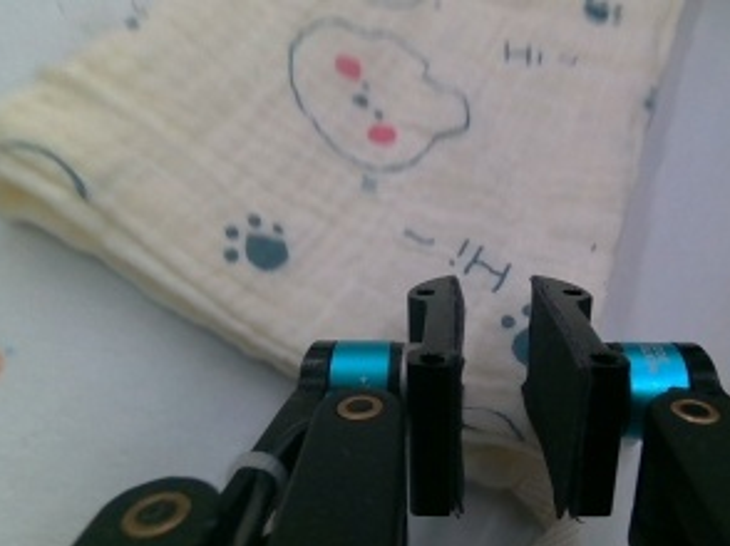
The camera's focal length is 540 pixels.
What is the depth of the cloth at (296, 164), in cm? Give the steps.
Physical size ≈ 14.8 cm
Opposite edges: (17, 92), (615, 248)
Size in pixels = sqrt((615 - 17)^2 + (248 - 92)^2) = 618 px
Depth = focal length * physical size / size in pixels = 540 * 14.8 / 618 = 12.9 cm
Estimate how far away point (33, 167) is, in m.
0.104
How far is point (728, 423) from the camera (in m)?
0.065
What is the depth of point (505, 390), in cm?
10.5
